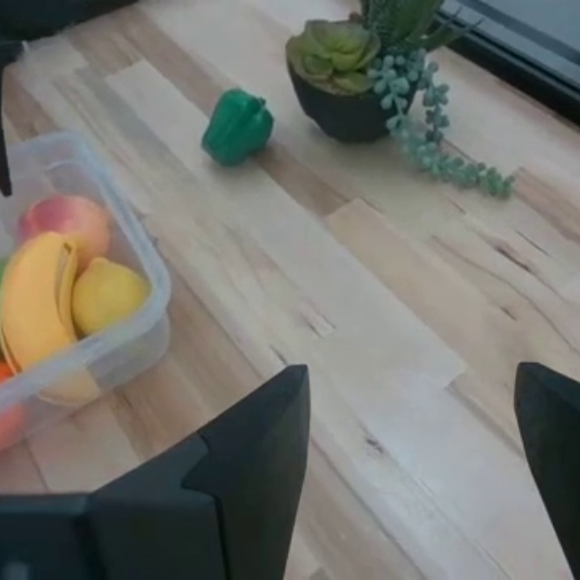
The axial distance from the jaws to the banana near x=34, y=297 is 15.6cm.
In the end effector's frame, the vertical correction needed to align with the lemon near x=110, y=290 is 4.5cm down.
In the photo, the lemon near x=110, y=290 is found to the left of the gripper.
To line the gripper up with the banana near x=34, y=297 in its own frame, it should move 18.2cm to the left and 4.1cm down.
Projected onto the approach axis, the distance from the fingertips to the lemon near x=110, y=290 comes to 17.8cm.
